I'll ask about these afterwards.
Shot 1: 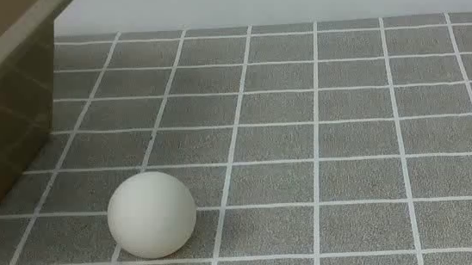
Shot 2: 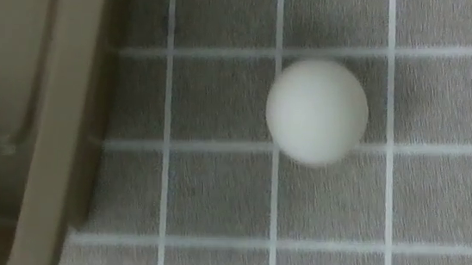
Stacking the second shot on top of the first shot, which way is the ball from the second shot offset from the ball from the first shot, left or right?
right
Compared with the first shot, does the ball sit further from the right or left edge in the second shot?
left
